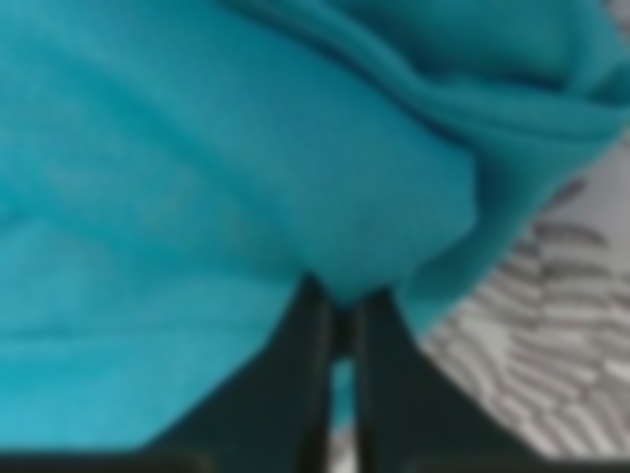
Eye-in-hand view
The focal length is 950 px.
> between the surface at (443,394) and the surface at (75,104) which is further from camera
surface at (75,104)
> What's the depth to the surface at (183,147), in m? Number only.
0.130
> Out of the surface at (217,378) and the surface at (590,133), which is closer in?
surface at (590,133)
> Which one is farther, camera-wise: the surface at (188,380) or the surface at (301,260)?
surface at (188,380)
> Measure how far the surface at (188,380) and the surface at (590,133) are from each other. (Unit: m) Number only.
0.078
